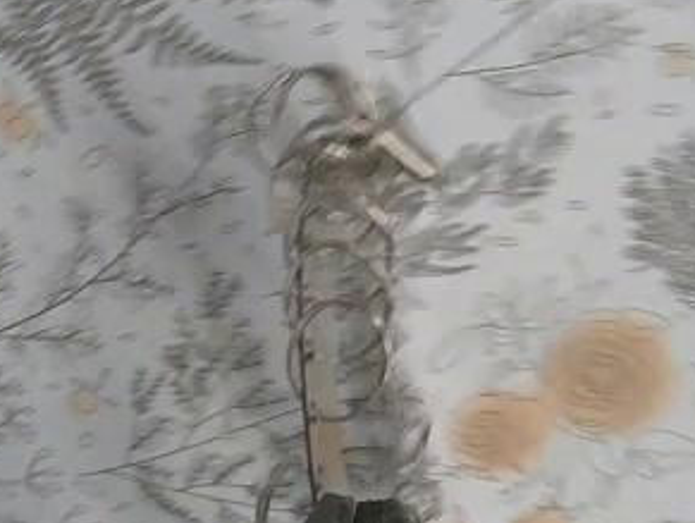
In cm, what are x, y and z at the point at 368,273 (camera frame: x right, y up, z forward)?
(0.7, -0.5, 30.8)

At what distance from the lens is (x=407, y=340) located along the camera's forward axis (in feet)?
1.007

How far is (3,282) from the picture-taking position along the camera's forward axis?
1.048ft

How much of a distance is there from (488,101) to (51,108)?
0.468 ft

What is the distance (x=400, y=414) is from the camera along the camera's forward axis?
30.8 centimetres

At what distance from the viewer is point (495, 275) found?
30.4 centimetres

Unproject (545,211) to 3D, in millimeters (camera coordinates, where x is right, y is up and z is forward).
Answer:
(64, 15, 303)

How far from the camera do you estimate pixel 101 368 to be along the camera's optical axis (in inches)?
12.47

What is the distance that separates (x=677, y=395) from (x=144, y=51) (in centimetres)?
20.6

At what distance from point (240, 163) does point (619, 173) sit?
0.401 feet

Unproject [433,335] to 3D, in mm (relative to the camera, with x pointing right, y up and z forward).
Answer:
(29, -25, 306)

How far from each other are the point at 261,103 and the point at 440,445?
0.126 m

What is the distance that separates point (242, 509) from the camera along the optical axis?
0.313 m

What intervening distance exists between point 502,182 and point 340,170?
52 millimetres

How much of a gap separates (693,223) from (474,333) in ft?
0.256

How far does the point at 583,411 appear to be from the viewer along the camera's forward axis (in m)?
0.302

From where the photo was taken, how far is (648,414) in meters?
0.300

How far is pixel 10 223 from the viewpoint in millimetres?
319
